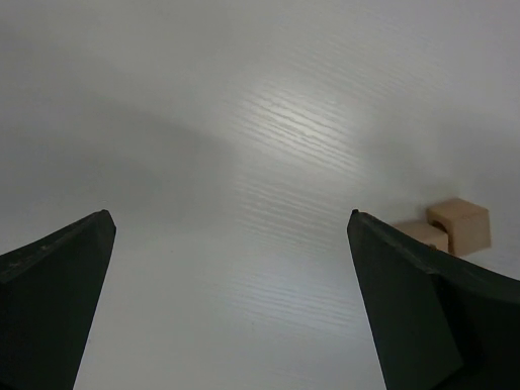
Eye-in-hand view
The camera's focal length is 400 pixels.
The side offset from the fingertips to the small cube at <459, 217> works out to 15.6cm right.
